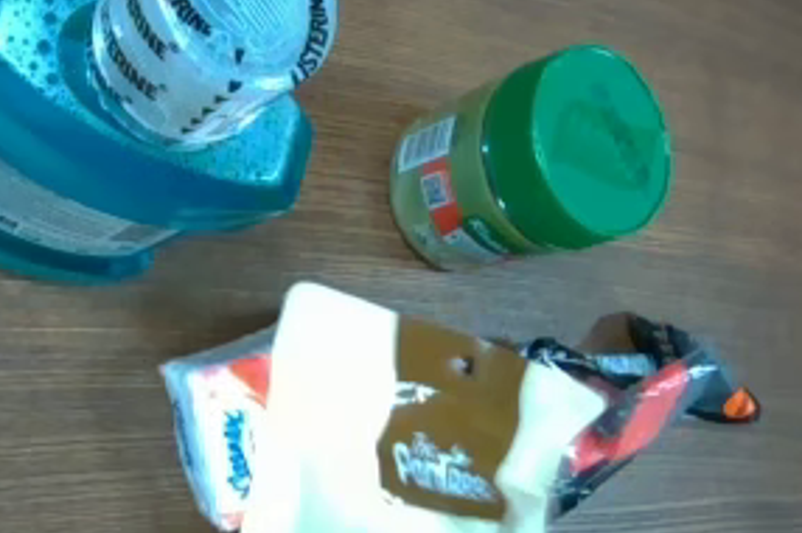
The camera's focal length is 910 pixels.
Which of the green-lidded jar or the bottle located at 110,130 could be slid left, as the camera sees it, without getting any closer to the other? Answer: The bottle
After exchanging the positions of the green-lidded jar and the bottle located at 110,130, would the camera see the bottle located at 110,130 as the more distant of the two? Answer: Yes
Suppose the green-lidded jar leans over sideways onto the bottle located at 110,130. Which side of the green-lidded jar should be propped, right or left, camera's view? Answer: Left
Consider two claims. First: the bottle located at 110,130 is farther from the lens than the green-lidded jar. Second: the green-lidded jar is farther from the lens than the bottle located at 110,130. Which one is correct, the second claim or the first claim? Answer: The second claim
